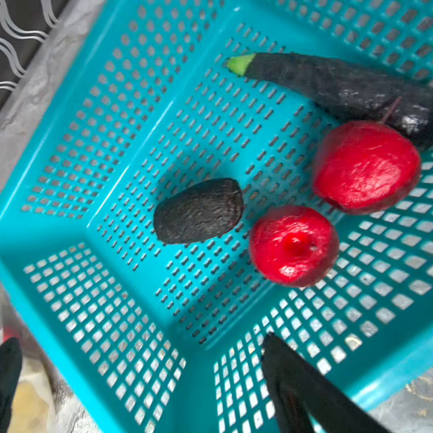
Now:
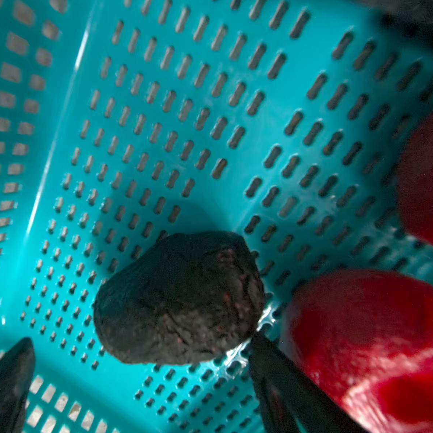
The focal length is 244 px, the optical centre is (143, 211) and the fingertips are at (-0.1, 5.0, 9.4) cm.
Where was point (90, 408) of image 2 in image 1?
[126, 291]
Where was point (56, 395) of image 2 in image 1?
[109, 276]
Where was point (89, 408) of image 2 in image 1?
[126, 290]
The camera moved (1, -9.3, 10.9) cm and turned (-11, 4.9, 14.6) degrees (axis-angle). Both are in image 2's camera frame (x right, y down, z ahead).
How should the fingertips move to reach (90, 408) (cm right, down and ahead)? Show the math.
In image 1: (126, 291)
Lens distortion: small
With the camera's turn undone = (126, 291) rotated by (11, -4.9, -14.6) degrees = (120, 247)
Parallax in y = 247 - 408 = -161 px
Pixels from centre = 247 - 211 = 36 px
Depth = (focal length * move down - pixels from centre * move ahead) / parallax = (244 * (-9.3) - 36 * 10.9) / (-161) = (-2269.2 - 392.4) / (-161) = -2661.6 / (-161) = 16.5 cm
Right of the camera ≈ -3.6 cm
Down from the camera ≈ 12.5 cm
From the fingertips = (right, down, depth) - fingertips = (-3.6, 12.5, 16.5) - (-0.1, 5.0, 9.4) = (-3.5, 7.5, 7.1) cm
Between the fingers? no
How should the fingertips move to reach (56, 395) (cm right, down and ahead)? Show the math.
In image 1: (109, 276)
Lens distortion: small
With the camera's turn undone = (109, 276) rotated by (11, -4.9, -14.6) degrees = (101, 238)
Parallax in y = 238 - 395 = -157 px
Pixels from centre = 238 - 211 = 27 px
Depth = (focal length * move down - pixels from centre * move ahead) / parallax = (244 * (-9.3) - 27 * 10.9) / (-157) = (-2269.2 - 294.3) / (-157) = -2563.5 / (-157) = 16.3 cm
Right of the camera ≈ -5.8 cm
Down from the camera ≈ 11.6 cm
From the fingertips = (right, down, depth) - fingertips = (-5.8, 11.6, 16.3) - (-0.1, 5.0, 9.4) = (-5.7, 6.6, 6.9) cm
Between the fingers? no
